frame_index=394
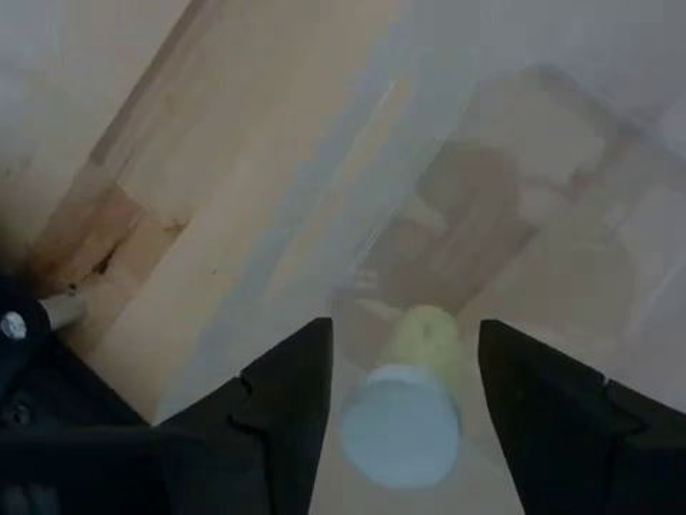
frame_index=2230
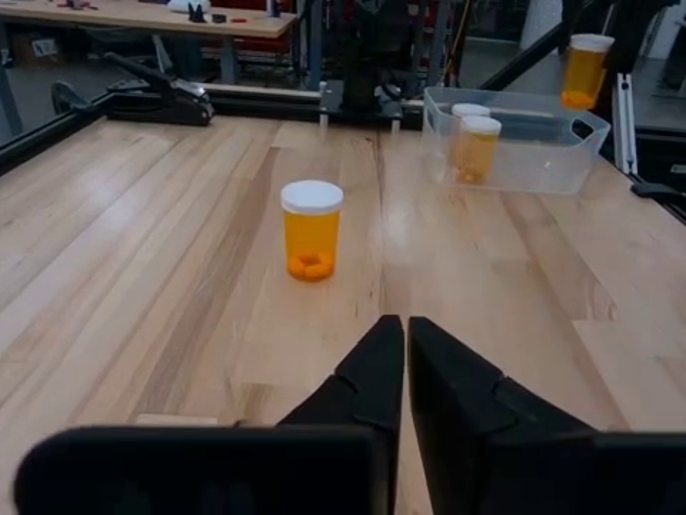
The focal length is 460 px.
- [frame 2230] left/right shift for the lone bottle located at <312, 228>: 5.3 cm to the left.
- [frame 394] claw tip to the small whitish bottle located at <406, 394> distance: 1.9 cm.
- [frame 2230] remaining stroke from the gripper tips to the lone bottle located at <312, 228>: 23.3 cm.
